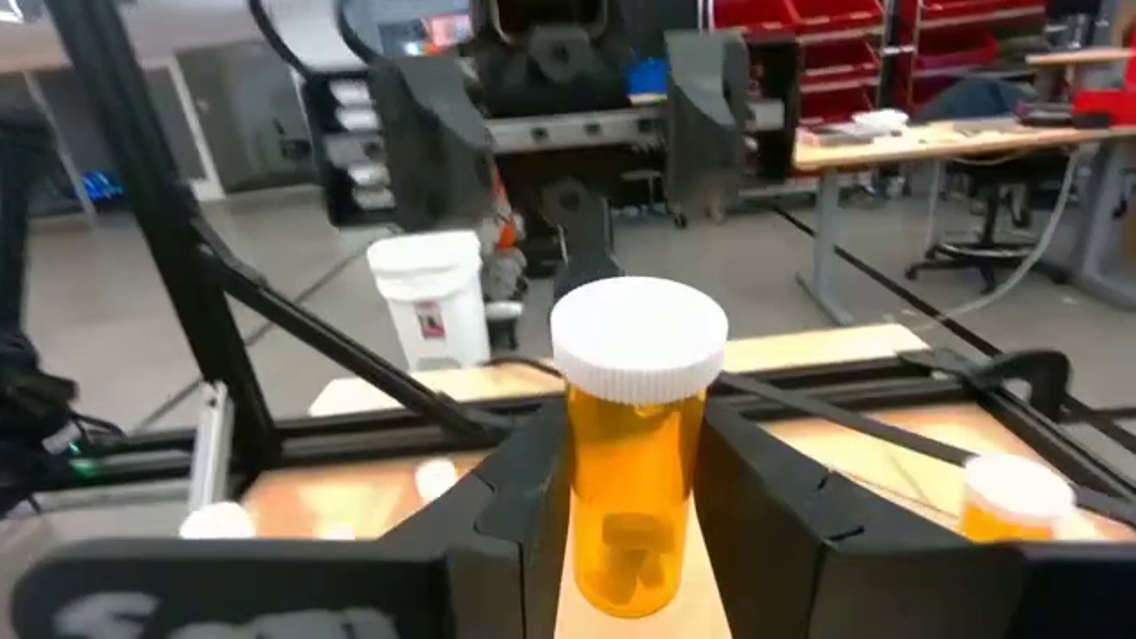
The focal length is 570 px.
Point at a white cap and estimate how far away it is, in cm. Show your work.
Pixel: (641, 327)
Edge pixels: (552, 340), (725, 340)
Apparent size = 725 - 552 = 173 px
True size: about 2.5 cm
Distance = focal length * true size / apparent size = 570 * 2.5 / 173 = 8.2 cm
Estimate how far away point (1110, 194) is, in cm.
252.6
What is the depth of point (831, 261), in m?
2.732
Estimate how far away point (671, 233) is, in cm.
416.4
